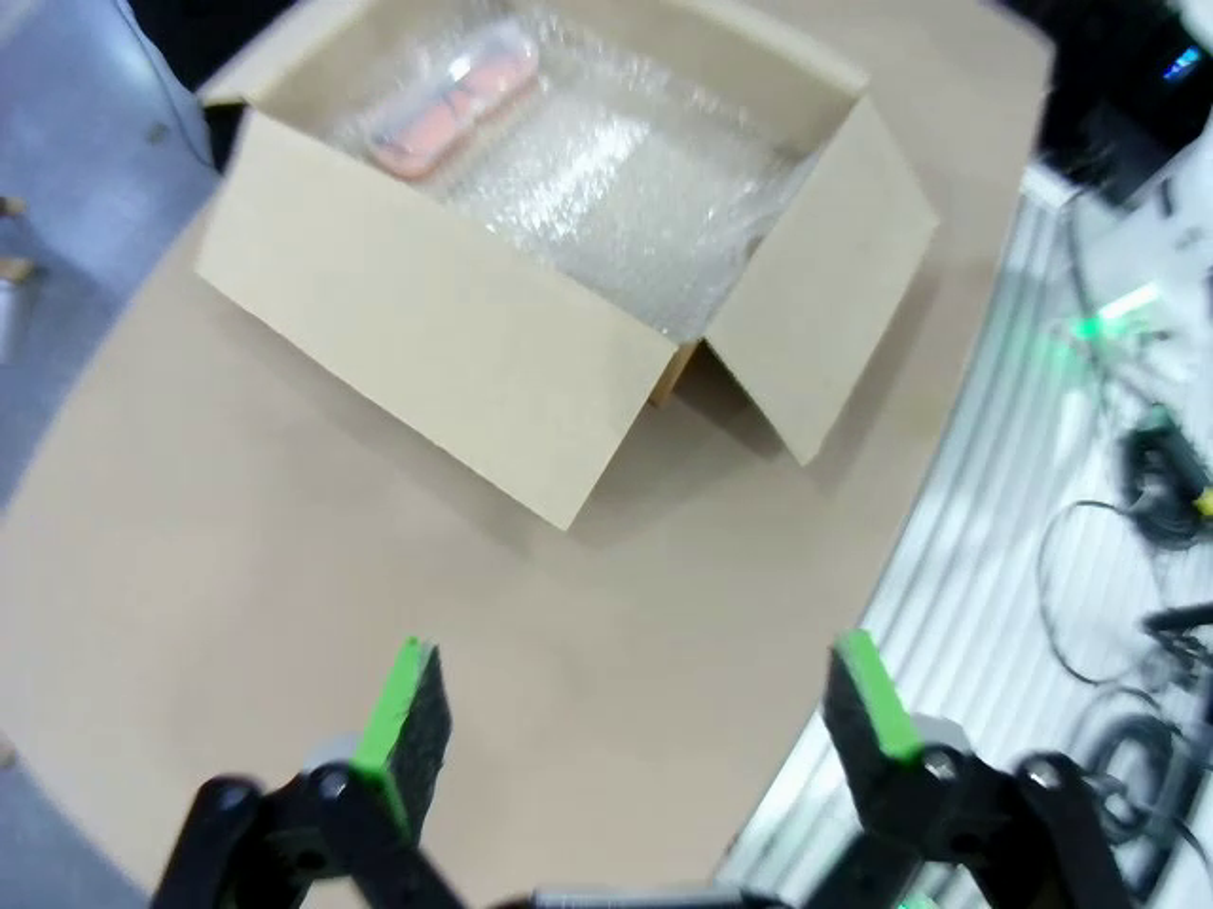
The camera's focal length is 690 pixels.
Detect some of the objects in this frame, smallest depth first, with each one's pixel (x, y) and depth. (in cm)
- open cardboard box: [524, 374], 38.6 cm
- pink packaged item: [499, 61], 49.3 cm
- clear bubble wrap: [620, 175], 49.6 cm

